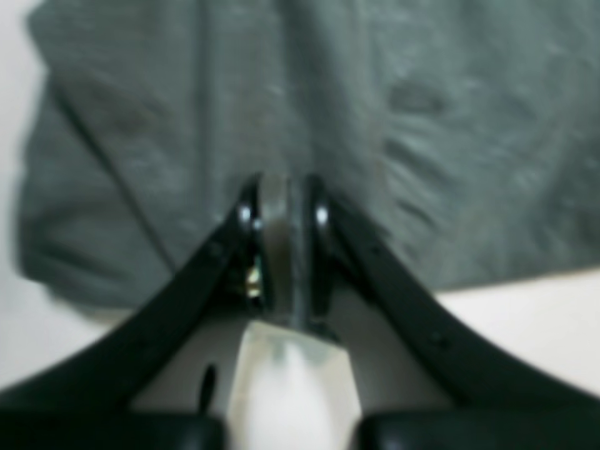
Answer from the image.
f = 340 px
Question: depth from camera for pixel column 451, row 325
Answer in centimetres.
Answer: 6.0

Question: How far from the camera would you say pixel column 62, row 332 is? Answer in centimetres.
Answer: 13.7

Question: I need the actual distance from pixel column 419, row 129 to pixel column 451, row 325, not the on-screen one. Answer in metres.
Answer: 0.081

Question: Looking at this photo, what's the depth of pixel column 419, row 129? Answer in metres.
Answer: 0.121

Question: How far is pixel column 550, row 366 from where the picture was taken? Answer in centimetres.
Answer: 13.8

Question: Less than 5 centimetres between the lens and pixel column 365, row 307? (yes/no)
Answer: no

